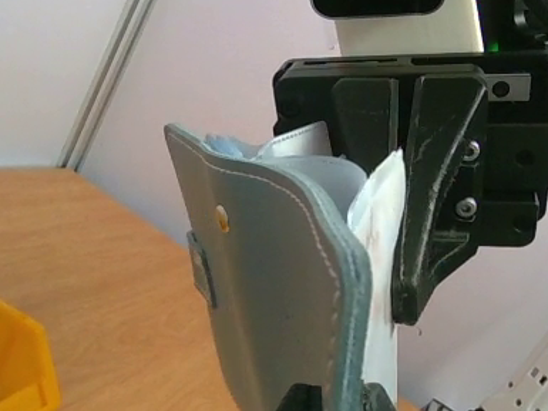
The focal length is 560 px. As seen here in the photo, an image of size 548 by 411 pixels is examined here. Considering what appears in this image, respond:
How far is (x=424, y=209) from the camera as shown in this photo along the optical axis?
14.2cm

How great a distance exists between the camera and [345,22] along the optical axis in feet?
0.62

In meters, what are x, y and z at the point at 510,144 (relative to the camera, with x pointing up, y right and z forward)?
(0.021, 0.082, 0.186)

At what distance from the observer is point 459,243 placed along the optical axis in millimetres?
175

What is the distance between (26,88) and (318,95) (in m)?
0.78

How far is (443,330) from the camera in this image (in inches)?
31.63

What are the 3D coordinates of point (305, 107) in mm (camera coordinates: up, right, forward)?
(34, 11, 192)

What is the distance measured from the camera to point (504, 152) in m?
0.19

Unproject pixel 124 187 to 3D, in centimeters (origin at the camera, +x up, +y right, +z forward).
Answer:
(3.1, -25.3, 98.4)

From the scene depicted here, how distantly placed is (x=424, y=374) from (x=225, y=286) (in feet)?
2.50

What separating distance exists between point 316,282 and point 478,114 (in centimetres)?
9.5

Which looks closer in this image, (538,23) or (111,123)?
(538,23)

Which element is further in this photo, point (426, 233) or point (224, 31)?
point (224, 31)

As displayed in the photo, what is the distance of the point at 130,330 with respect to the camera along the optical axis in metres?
0.64

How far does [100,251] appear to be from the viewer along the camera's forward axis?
775 mm

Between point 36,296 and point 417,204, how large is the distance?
0.56 meters

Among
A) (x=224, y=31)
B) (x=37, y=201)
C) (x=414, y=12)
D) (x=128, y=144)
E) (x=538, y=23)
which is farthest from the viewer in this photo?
(x=128, y=144)

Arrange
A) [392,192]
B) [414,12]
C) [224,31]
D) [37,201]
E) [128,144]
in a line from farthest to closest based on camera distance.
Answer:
[128,144]
[224,31]
[37,201]
[414,12]
[392,192]

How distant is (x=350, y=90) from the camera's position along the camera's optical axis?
0.18 m

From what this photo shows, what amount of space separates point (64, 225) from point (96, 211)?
0.09m

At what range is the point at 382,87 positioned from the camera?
174 mm

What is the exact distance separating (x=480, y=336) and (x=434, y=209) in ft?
2.37

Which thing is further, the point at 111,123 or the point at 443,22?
the point at 111,123
